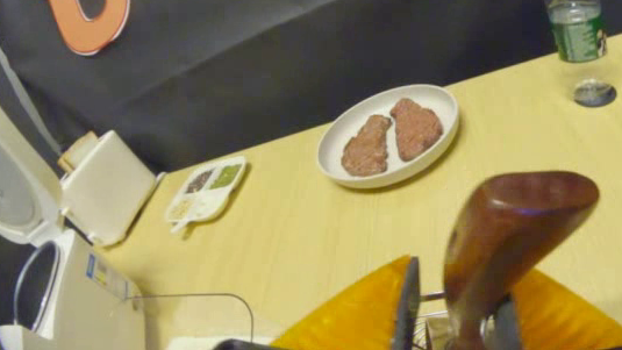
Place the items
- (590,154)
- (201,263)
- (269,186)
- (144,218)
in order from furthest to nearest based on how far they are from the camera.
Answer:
(144,218)
(269,186)
(201,263)
(590,154)

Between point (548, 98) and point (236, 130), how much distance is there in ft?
2.028

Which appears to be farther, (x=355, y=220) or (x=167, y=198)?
(x=167, y=198)

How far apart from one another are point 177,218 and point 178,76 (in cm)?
34.3

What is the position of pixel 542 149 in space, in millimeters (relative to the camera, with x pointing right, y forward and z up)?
(236, 333, 25)

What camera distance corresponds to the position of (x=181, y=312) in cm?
44.6

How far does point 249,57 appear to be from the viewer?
2.292 ft

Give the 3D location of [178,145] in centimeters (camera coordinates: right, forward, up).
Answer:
(-32.4, 85.9, 6.2)

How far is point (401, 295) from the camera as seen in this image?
0.122 m

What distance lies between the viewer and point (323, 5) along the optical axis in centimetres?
60.3

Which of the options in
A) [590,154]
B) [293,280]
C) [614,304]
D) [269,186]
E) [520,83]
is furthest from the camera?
[269,186]

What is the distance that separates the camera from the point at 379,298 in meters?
0.122

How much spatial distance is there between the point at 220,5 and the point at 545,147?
25.09 inches

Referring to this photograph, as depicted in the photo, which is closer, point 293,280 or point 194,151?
point 293,280

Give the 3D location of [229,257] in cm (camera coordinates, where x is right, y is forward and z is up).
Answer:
(-11.5, 48.4, -12.4)

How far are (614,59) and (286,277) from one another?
525 millimetres

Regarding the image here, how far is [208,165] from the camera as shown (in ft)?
2.407

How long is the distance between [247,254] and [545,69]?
19.71 inches

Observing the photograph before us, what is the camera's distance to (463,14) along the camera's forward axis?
54.8cm

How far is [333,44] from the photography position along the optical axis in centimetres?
64.4

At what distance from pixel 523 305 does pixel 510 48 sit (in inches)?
24.59

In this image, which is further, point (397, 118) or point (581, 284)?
point (397, 118)

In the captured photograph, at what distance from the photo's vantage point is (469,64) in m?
0.603
